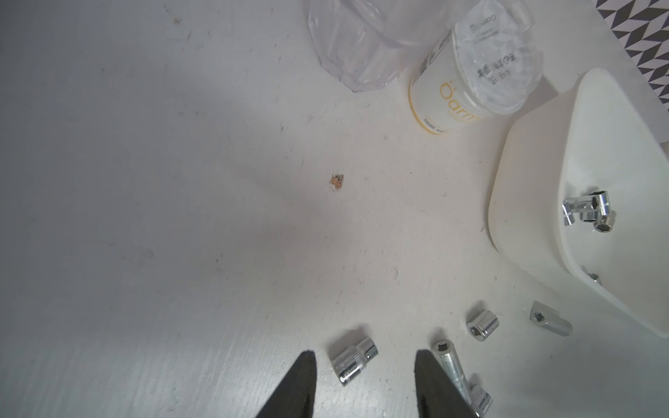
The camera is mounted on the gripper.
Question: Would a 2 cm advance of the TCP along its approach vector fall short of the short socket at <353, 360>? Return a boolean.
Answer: true

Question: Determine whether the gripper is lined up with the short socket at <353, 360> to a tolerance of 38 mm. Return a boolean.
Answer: false

